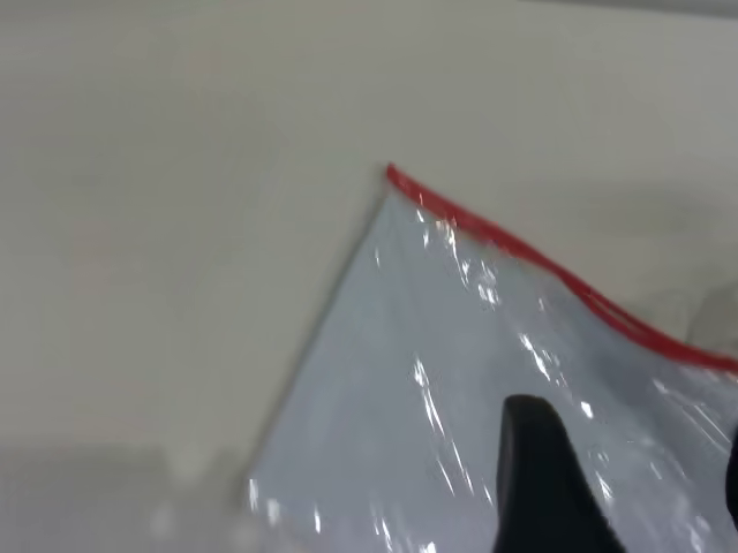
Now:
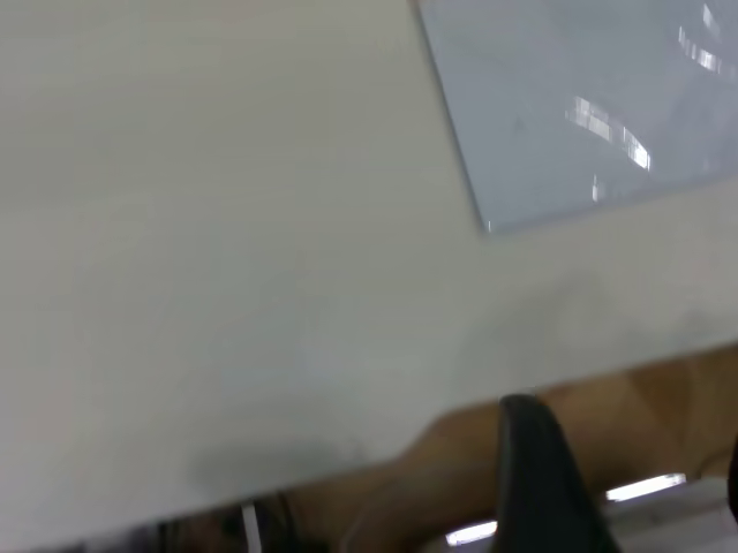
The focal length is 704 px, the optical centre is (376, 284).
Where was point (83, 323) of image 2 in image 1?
out of view
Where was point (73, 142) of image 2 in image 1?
out of view
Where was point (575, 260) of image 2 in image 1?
out of view
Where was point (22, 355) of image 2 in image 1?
out of view
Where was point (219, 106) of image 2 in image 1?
[112, 438]
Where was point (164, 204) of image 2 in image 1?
out of view
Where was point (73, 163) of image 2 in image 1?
out of view
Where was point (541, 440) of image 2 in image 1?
on the gripper
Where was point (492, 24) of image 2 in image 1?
[476, 351]
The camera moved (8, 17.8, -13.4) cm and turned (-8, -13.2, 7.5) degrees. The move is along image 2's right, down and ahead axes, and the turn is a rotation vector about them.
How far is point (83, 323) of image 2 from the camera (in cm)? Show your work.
Same point in image 1: out of view, so can't triangulate
Estimated depth ≈ 50.8 cm
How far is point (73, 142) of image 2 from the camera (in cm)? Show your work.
Same point in image 1: out of view, so can't triangulate
Estimated depth ≈ 53.4 cm
